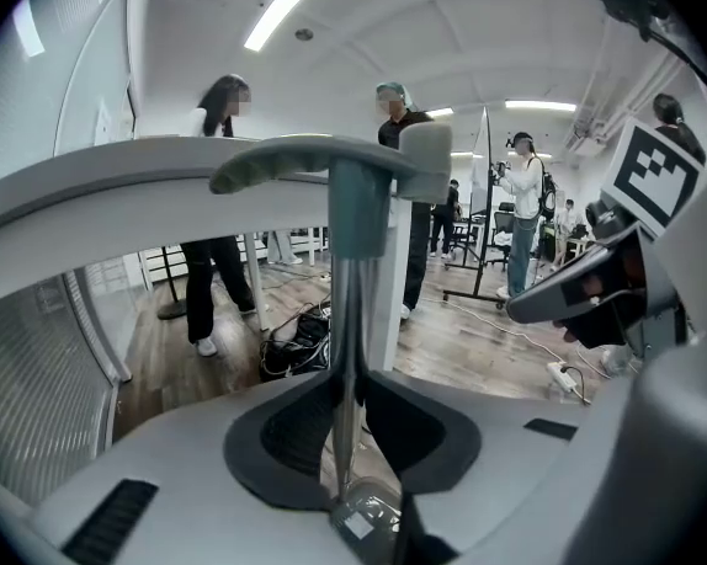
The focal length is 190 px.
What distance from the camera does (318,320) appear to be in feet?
3.16

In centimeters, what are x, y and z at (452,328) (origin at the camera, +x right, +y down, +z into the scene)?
(67.8, 31.1, 116.6)

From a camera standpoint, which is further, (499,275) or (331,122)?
(331,122)

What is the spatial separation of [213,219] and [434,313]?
1472 mm

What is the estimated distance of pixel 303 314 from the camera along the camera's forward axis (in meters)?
1.03

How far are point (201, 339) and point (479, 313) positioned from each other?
1960 mm

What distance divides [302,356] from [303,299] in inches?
31.91

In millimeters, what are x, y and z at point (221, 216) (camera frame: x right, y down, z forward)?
(-100, -51, 118)

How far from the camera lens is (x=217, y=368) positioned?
29.47 inches

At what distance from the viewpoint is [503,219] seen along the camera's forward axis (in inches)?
105.30

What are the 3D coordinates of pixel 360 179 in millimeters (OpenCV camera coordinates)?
(3, -44, 72)

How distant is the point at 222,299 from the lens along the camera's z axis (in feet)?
4.90

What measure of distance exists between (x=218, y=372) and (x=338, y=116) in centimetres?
442.6

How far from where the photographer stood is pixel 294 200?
0.521 ft

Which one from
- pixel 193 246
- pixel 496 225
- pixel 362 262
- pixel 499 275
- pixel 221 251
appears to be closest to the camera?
pixel 362 262

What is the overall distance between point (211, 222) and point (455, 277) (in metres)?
2.55

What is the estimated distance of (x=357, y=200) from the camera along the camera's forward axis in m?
0.07

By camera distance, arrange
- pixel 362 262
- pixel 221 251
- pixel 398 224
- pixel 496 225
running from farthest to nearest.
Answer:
pixel 496 225
pixel 221 251
pixel 398 224
pixel 362 262

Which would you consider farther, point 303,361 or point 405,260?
point 303,361

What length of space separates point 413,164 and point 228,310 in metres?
1.64

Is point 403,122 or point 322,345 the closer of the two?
point 322,345

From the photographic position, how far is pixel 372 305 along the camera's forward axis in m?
0.09

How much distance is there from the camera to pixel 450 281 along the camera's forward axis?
2095 millimetres
